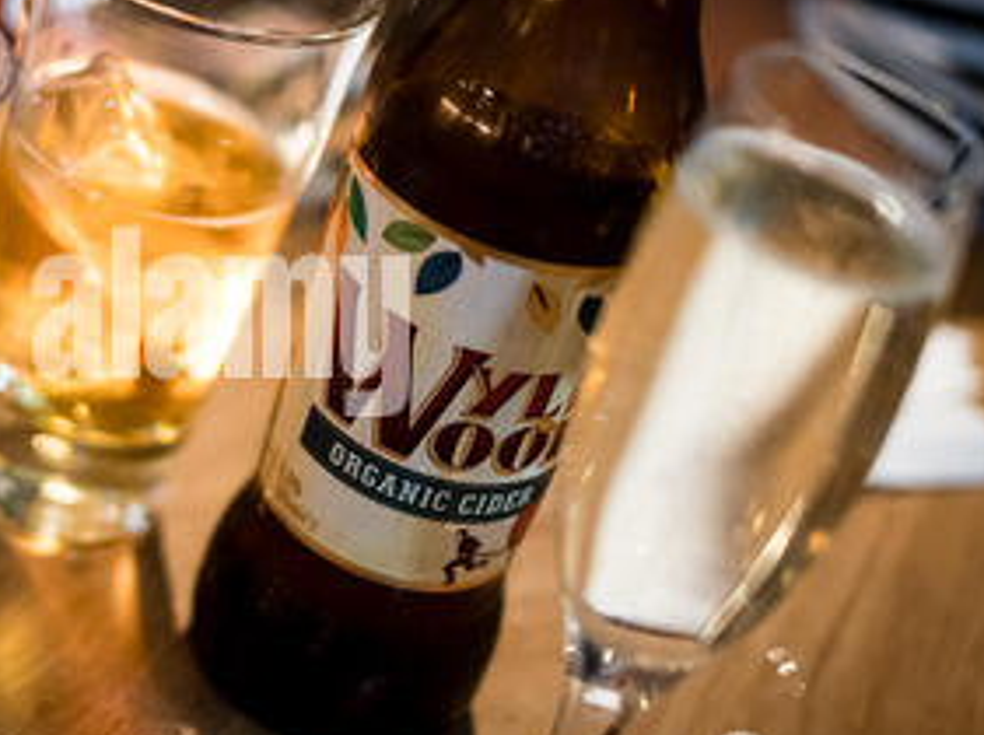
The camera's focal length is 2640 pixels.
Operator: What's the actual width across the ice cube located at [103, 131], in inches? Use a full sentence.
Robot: Side to side, the width of the ice cube located at [103, 131] is about 1.1in.
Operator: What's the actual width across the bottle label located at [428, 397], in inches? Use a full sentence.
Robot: Side to side, the width of the bottle label located at [428, 397] is about 3.1in.
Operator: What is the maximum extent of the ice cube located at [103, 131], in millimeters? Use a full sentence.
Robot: At its longest, the ice cube located at [103, 131] measures roughly 38mm.
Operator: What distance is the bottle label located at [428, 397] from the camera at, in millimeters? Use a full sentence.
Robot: The bottle label located at [428, 397] is at a depth of 591mm.
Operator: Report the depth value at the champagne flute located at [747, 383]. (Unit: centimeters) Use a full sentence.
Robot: The distance between the lens and the champagne flute located at [747, 383] is 52.1cm.
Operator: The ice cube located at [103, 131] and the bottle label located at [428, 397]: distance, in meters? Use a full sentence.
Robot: The direct distance between the ice cube located at [103, 131] and the bottle label located at [428, 397] works out to 0.115m.
